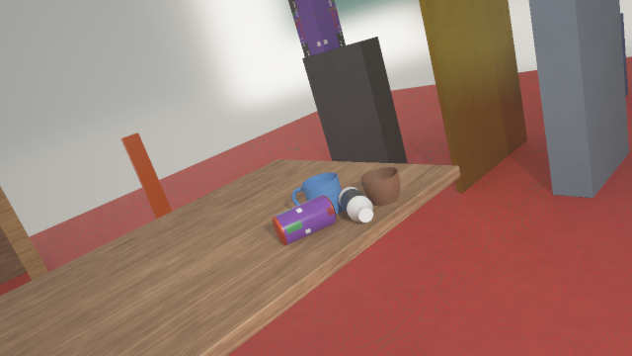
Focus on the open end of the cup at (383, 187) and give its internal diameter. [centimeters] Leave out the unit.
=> 8.2
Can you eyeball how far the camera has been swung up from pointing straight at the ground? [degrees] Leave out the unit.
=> 73
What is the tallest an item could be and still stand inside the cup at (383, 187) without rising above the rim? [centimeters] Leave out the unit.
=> 5.9
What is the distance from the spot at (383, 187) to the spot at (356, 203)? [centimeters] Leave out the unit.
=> 7.8
